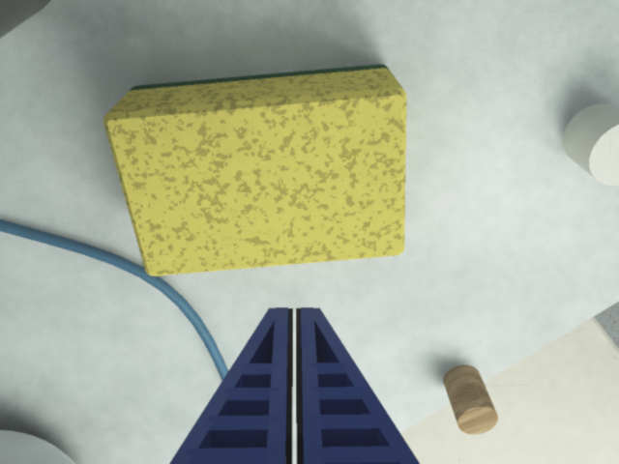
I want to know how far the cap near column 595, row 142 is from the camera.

202 millimetres

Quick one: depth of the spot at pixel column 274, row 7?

195 millimetres

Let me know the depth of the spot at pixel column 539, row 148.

227 millimetres

